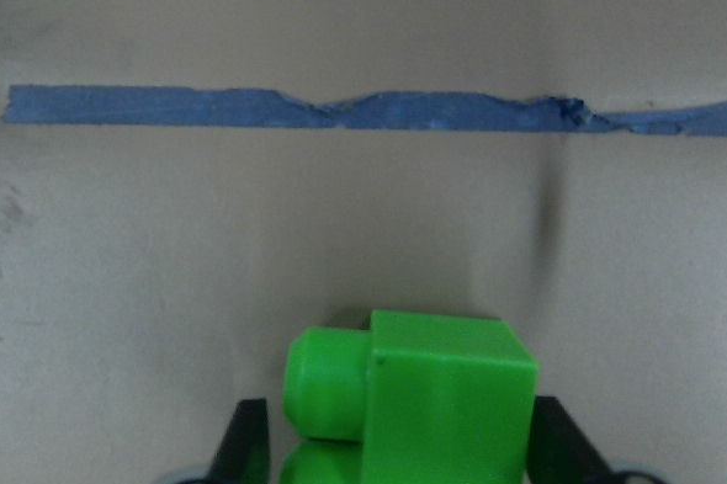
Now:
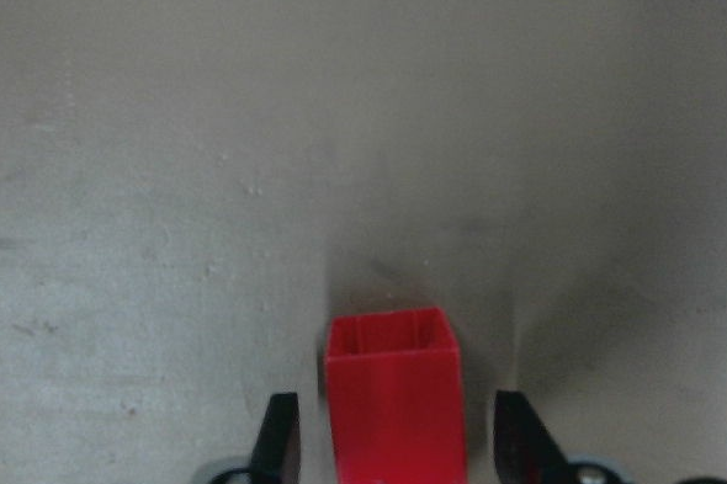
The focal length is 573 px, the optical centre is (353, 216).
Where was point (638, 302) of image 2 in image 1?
out of view
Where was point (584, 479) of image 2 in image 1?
on the gripper
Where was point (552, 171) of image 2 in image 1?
out of view
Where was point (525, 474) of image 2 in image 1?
on the gripper
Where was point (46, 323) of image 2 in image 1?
out of view
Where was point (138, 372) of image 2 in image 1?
out of view
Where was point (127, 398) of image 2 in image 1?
out of view
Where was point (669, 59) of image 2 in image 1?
out of view
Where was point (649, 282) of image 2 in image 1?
out of view
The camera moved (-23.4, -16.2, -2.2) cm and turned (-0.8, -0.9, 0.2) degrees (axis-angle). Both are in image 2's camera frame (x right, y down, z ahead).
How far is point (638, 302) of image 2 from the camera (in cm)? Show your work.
Same point in image 1: out of view, so can't triangulate
Depth by eye ~ 16.0 cm
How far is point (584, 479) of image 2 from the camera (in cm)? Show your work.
Same point in image 1: it moves with the camera, so can't triangulate
Depth by eye ~ 10.8 cm
